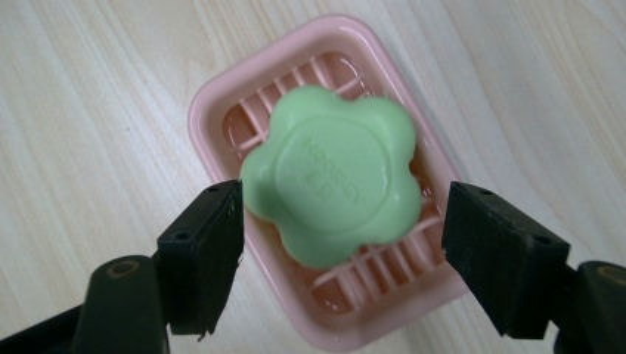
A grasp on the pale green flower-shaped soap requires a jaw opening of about 5.6 cm.
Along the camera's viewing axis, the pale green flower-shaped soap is 10.6 cm out.
